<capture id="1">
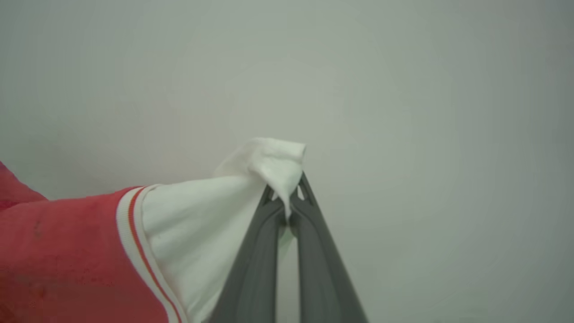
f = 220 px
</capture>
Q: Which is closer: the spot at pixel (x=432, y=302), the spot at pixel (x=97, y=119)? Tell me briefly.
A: The spot at pixel (x=97, y=119) is in front.
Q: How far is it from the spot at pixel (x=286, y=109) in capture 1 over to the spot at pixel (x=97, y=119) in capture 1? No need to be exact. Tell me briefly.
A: approx 276 mm
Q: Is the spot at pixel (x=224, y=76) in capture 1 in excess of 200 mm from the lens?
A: Yes
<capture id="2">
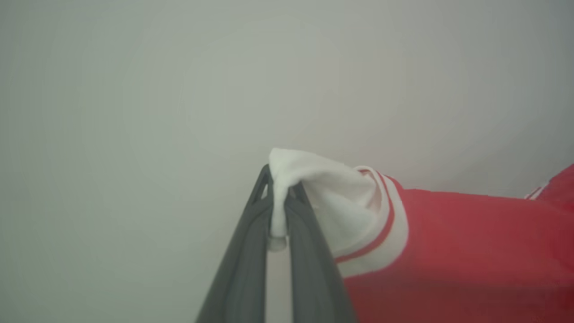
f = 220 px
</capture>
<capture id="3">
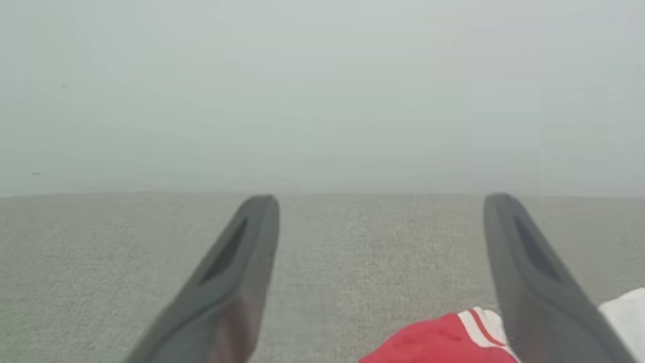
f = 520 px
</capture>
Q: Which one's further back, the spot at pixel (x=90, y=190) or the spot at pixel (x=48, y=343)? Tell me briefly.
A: The spot at pixel (x=90, y=190) lies farther out.
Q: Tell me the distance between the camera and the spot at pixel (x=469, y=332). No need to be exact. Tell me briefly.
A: 300 mm from the camera.
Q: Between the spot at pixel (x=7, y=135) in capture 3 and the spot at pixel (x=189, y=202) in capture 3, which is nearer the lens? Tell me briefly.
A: That's the spot at pixel (x=189, y=202) in capture 3.
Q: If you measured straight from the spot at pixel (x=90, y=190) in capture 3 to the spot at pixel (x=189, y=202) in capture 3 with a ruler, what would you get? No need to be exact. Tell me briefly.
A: Estimated: 256 mm.
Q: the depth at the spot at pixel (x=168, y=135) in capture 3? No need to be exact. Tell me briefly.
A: Its depth is about 651 mm.
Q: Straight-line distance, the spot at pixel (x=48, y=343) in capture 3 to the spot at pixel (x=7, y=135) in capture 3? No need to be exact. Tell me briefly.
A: 418 mm
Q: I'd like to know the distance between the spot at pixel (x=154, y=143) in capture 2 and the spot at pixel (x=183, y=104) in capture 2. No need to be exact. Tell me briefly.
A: That's roughly 54 mm.
